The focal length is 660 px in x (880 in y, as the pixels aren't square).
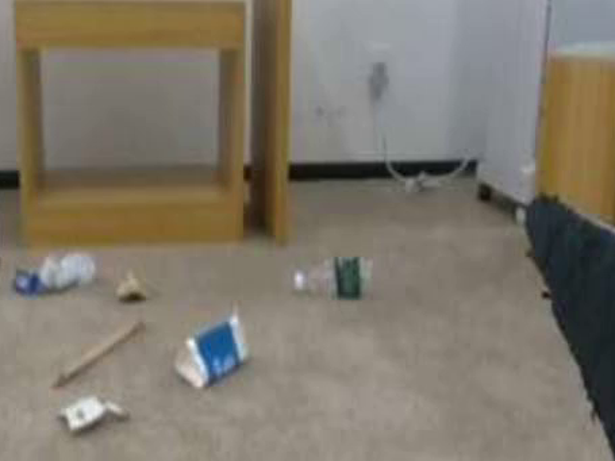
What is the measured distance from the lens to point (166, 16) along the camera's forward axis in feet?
5.268

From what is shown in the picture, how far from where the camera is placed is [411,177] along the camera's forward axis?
250.6cm

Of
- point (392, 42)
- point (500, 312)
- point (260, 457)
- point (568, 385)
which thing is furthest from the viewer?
point (392, 42)

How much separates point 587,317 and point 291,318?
124.4 cm

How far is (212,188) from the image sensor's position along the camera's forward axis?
5.962 feet

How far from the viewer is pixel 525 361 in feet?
4.159

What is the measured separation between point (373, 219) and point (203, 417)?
1092 mm

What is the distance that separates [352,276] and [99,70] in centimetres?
116.0

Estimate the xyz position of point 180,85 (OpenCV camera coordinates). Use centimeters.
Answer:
(-44.2, -37.4, 221.3)

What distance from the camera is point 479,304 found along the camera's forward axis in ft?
4.859

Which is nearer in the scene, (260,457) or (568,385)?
(260,457)

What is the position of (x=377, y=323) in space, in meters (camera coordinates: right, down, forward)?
(0.135, 0.141, 1.355)

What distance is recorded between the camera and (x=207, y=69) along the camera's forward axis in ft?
7.324

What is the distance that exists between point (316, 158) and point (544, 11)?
831 mm

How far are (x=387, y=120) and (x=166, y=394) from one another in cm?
158.1

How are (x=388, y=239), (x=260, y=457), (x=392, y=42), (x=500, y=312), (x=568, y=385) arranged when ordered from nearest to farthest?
(x=260, y=457) → (x=568, y=385) → (x=500, y=312) → (x=388, y=239) → (x=392, y=42)

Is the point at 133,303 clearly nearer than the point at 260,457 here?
No

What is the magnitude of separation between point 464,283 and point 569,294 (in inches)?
59.36

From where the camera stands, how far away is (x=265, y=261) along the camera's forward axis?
5.312ft

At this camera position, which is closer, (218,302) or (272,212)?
(218,302)

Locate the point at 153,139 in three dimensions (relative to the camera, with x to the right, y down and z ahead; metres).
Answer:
(-0.538, -0.235, 2.214)

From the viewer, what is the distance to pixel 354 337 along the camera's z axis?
4.253 ft

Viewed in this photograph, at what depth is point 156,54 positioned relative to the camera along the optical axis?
2.173 meters
